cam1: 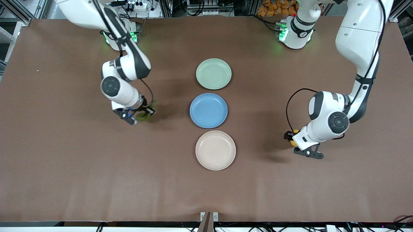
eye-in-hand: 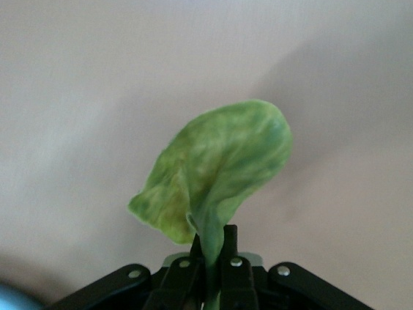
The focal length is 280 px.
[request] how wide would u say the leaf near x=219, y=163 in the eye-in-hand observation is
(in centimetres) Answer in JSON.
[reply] {"estimate_cm": 4.9}
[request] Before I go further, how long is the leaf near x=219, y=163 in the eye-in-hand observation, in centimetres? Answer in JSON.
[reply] {"estimate_cm": 9.0}
